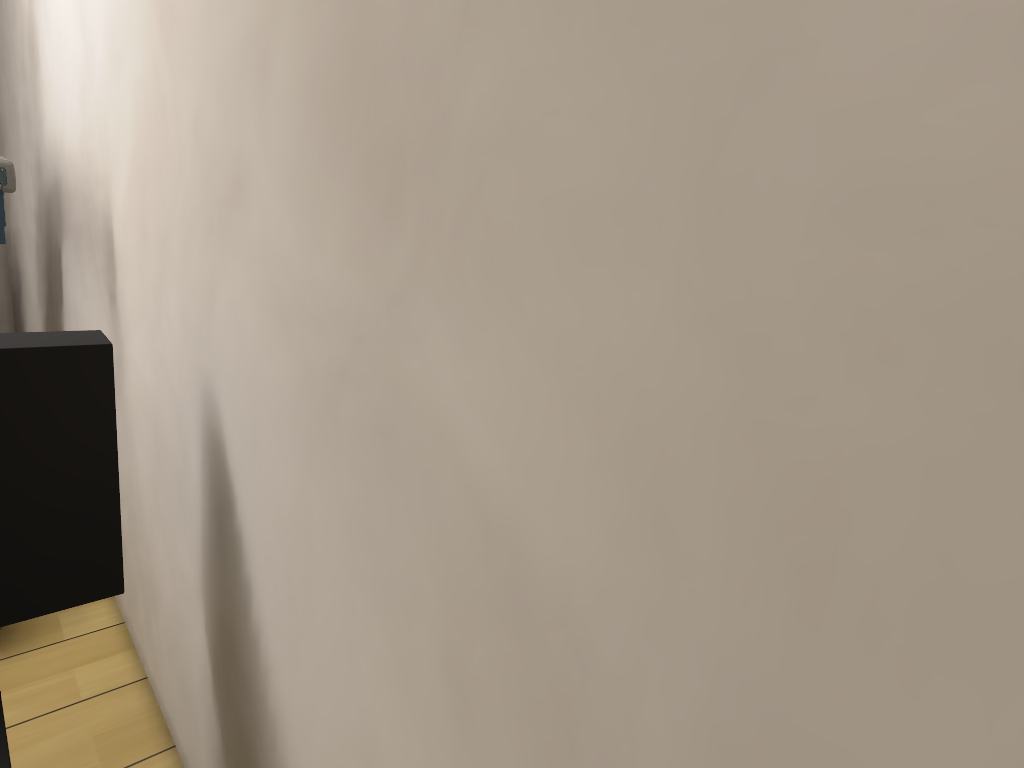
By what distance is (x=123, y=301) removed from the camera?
133.6cm

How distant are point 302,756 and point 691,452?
2.433 ft

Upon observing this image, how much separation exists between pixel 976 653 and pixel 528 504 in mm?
256

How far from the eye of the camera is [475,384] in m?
0.47

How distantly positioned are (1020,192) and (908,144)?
0.04 metres

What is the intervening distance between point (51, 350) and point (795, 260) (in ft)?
2.93

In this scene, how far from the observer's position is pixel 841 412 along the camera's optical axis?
0.28m

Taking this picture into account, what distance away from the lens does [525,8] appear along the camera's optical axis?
393 millimetres

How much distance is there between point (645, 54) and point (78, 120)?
5.591 feet

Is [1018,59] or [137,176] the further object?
[137,176]

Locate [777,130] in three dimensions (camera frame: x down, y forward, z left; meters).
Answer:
(-0.116, 0.285, -0.121)

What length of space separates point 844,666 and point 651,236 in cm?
23.0

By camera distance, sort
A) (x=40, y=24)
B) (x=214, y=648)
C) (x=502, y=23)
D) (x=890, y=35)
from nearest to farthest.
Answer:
1. (x=890, y=35)
2. (x=502, y=23)
3. (x=214, y=648)
4. (x=40, y=24)

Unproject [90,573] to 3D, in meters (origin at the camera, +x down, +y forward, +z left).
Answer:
(0.280, 0.921, 0.623)

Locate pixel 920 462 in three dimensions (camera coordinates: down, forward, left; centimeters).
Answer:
(3.2, 25.5, -16.7)

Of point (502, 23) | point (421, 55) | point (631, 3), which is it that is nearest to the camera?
point (631, 3)

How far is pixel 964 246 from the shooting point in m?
0.24

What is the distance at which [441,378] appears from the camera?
0.50 meters

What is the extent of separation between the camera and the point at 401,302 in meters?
0.53

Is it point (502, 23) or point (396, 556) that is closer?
point (502, 23)

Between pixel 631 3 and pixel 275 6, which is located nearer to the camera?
pixel 631 3

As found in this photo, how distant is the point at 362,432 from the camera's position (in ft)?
1.98

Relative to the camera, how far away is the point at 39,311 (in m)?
2.50
